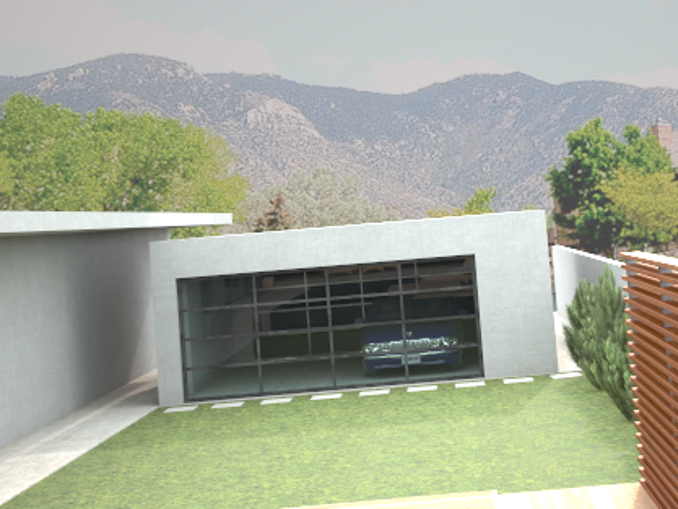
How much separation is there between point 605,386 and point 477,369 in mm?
5065

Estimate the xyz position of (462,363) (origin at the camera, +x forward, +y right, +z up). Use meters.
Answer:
(24.93, 2.14, -1.86)

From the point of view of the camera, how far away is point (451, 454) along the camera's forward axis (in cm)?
1706

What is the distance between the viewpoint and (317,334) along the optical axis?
82.4 ft

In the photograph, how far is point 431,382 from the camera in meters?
24.8

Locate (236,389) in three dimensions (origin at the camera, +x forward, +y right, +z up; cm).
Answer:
(2525, -171, -227)

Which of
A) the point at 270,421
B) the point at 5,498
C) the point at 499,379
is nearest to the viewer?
the point at 5,498

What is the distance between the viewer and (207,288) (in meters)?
25.2

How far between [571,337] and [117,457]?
7.91 meters

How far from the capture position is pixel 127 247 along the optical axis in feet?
99.6

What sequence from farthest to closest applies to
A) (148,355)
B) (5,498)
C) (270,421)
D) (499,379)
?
(148,355)
(499,379)
(270,421)
(5,498)

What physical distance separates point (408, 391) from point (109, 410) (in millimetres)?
5148

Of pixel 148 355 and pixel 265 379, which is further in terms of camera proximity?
pixel 148 355

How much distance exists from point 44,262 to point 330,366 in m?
5.07

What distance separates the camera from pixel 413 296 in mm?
24972

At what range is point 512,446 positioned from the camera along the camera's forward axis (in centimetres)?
1721

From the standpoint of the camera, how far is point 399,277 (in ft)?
81.8

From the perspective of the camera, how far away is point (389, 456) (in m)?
17.4

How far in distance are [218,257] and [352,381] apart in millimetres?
3110

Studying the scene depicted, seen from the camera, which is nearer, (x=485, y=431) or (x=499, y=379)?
(x=485, y=431)

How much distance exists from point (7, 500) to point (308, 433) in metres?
4.62

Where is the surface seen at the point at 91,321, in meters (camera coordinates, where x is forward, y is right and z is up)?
(27.11, -4.46, -1.18)

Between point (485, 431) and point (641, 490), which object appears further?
point (485, 431)
